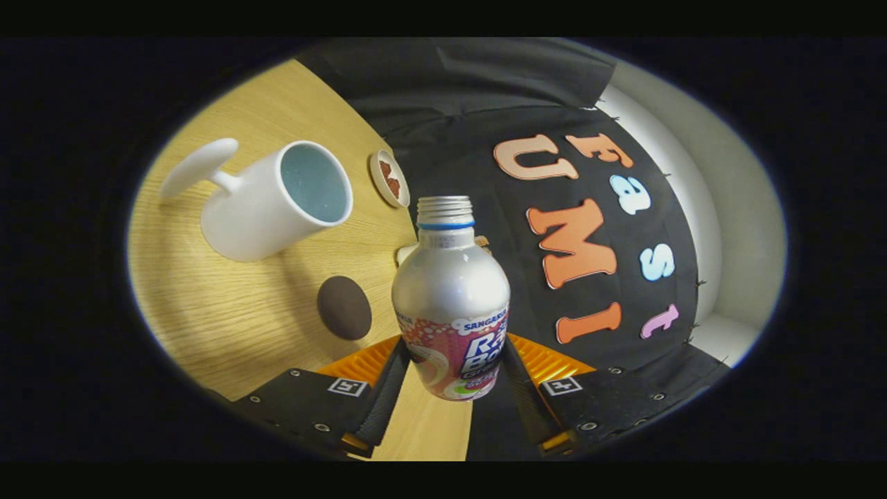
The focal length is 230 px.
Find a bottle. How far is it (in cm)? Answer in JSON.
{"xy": [450, 292], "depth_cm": 9.8}
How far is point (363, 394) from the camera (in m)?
0.07
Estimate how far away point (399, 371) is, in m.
0.11
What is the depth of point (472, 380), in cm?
12.1
